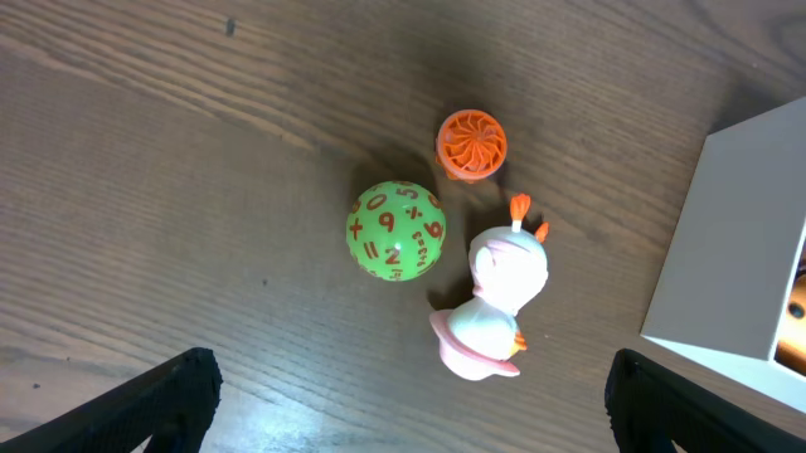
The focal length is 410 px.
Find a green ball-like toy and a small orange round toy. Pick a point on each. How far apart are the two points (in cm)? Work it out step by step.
Green ball-like toy: at (396, 219), depth ≈ 24.2 cm
Small orange round toy: at (471, 139), depth ≈ 29.7 cm
Offset across the image ≈ 8.0 cm
Depth offset = 29.7 − 24.2 = 5.5 cm
Total distance = √(offset across the image² + depth offset²) = √(8.0² + 5.5²) = 9.7 cm
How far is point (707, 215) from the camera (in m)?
0.308
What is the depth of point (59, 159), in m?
0.285
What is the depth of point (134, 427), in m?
0.072
